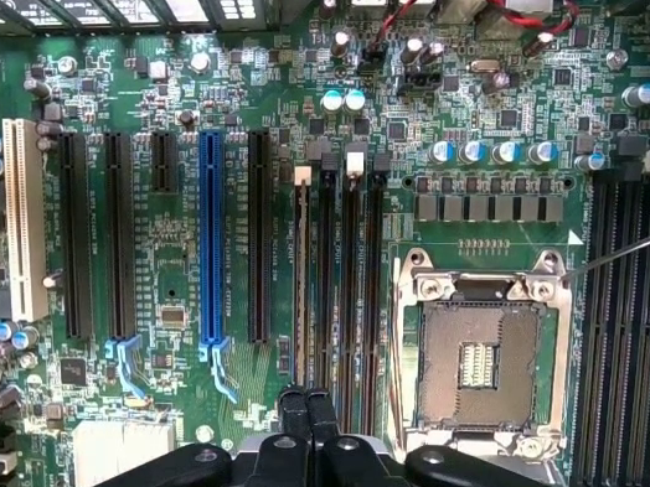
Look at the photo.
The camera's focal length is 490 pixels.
**Give me the range from the camera to the square processor socket. Reply in plain English.**
Close to 0.211m.

**With the gripper opened to 0.02m, will the square processor socket fit between the fingers? Write 1 for yes and 0 for no.**
0

